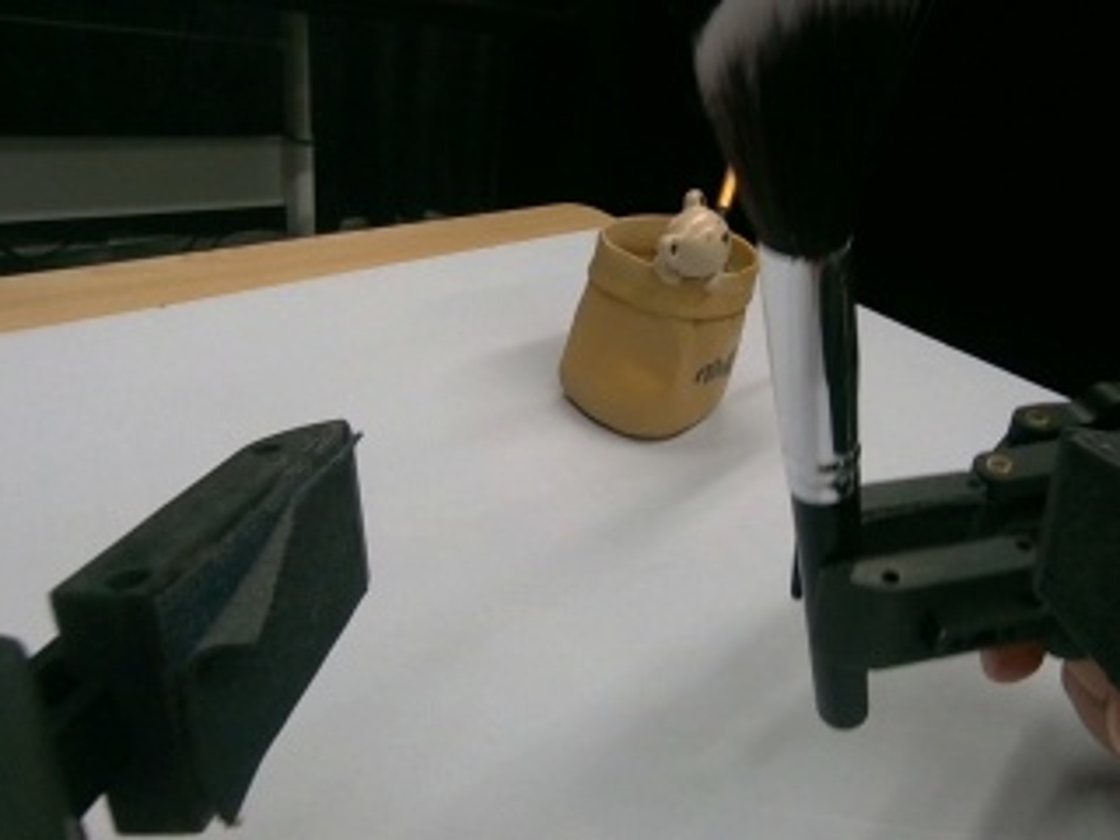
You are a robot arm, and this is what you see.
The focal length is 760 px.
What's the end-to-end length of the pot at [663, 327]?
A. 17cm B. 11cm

B.

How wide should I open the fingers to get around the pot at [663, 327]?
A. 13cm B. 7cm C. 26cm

B.

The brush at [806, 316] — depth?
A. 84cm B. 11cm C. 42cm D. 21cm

B.

